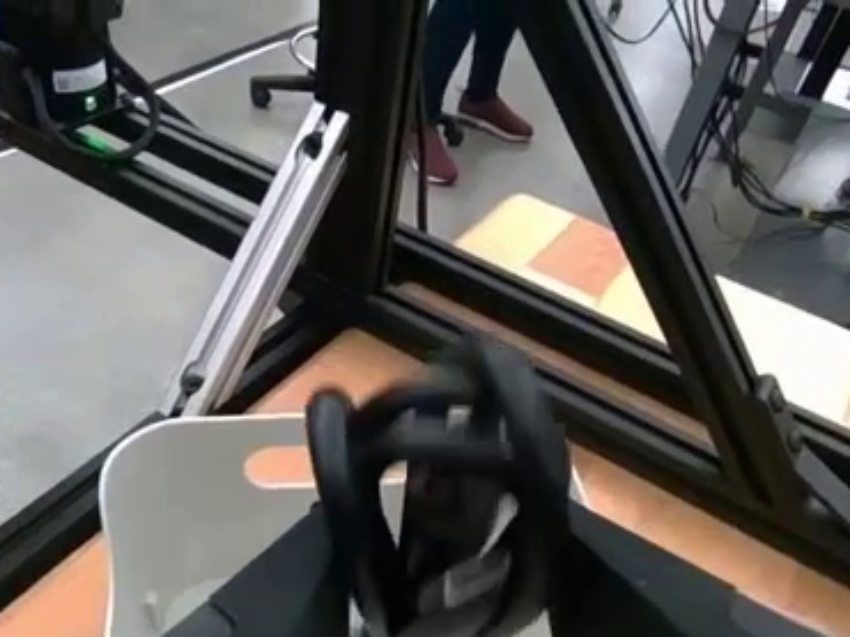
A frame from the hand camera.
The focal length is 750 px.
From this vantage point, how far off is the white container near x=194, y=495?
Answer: 228 mm.
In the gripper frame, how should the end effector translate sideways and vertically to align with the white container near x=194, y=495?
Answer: You'd move 70 mm left and 48 mm down.
